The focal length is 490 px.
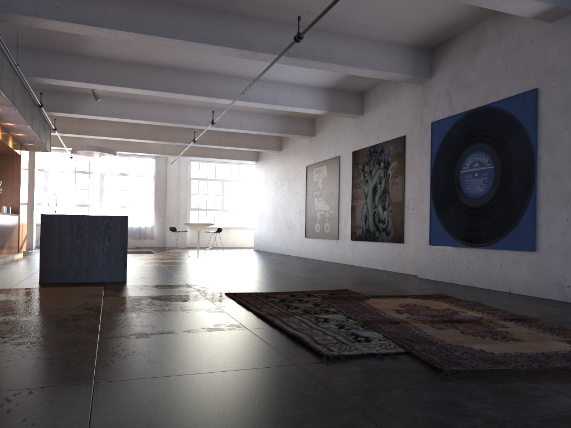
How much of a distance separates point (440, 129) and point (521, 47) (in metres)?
1.90

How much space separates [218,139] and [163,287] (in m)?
10.00

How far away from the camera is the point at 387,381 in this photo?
8.66ft

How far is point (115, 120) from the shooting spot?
12316 mm

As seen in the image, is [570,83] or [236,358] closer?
[236,358]

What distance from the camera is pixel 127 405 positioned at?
220cm

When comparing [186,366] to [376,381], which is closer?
[376,381]

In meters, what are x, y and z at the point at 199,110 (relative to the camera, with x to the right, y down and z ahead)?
(-2.79, -2.99, 12.84)

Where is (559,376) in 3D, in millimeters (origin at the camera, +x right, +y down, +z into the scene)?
(1430, 857, 2790)

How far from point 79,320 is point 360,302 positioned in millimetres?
2764

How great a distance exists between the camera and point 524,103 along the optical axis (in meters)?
6.57

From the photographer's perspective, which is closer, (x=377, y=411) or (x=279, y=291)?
(x=377, y=411)

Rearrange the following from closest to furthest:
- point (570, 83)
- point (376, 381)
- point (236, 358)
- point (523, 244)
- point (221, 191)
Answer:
point (376, 381) → point (236, 358) → point (570, 83) → point (523, 244) → point (221, 191)

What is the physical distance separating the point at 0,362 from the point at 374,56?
23.0 ft

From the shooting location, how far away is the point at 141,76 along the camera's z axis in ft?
31.3

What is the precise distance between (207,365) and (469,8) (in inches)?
248

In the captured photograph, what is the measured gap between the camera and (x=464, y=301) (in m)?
5.54

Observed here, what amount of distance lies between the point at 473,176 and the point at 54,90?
9638mm

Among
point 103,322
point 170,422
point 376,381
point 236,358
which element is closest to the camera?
point 170,422

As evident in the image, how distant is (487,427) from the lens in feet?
6.69

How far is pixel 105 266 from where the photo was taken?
23.4 ft

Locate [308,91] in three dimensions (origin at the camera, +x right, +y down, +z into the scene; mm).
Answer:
(44, -2922, 10832)

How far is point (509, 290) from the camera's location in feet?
22.2
